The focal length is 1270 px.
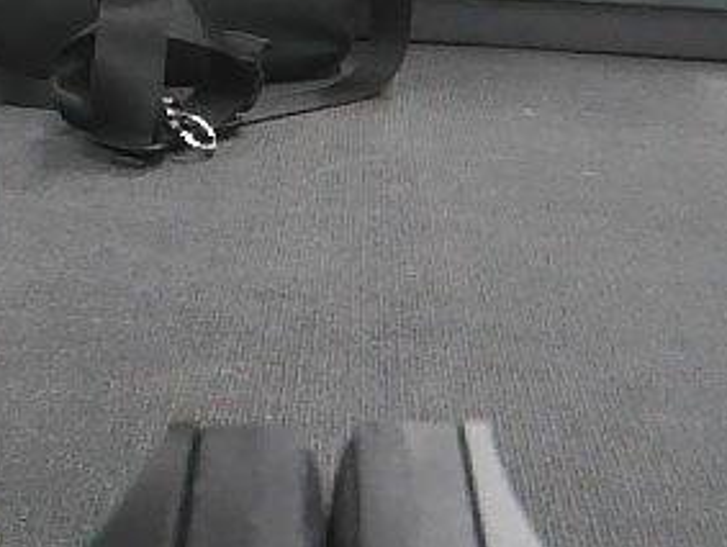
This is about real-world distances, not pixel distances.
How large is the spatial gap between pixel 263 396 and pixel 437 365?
0.070m

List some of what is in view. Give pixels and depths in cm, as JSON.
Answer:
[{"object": "conveyor", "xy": [671, 283], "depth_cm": 56.6}]

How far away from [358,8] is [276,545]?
0.741m

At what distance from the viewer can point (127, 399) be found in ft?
1.470

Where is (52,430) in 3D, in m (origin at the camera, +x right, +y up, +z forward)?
(-0.104, -0.052, 0.428)

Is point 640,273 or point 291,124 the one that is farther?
point 291,124

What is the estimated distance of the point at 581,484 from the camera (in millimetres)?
420

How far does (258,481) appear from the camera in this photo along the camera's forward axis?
0.098m

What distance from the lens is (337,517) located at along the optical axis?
0.097m

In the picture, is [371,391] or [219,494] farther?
[371,391]

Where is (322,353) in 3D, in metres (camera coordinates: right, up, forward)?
(-0.016, -0.030, 0.487)

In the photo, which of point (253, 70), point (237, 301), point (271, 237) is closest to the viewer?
point (237, 301)

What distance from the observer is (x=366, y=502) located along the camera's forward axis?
0.318 feet

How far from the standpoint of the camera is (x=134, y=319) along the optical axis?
50.2 cm

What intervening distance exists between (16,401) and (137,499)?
0.359m

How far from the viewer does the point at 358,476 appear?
3.95 inches

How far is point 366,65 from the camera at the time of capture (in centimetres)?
81.7

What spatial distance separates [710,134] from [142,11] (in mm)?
349
